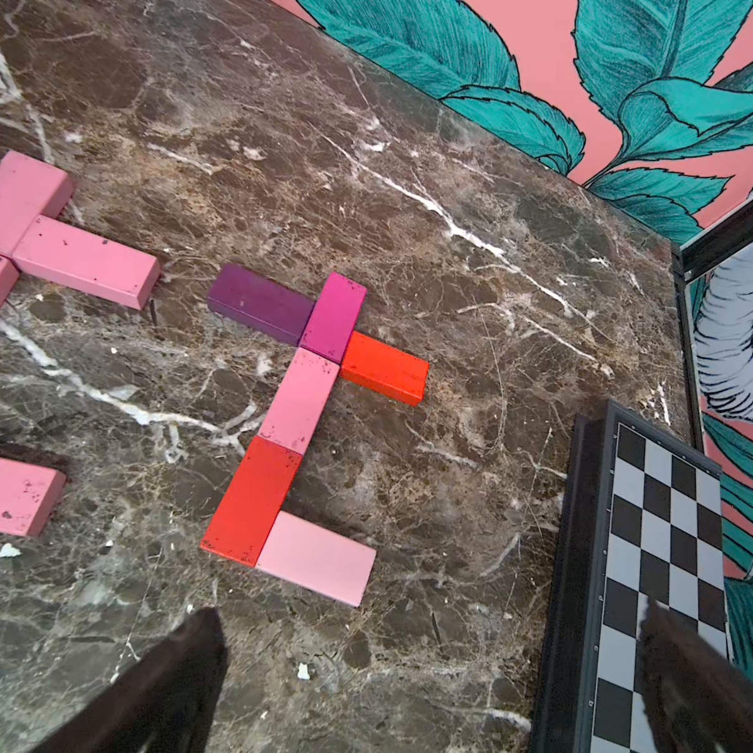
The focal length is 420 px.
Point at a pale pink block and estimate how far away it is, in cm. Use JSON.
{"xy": [64, 255], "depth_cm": 23.5}
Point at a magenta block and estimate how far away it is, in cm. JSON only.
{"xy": [336, 312], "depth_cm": 29.3}
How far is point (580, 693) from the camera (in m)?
0.250
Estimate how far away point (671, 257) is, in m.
0.524
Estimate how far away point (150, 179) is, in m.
0.286
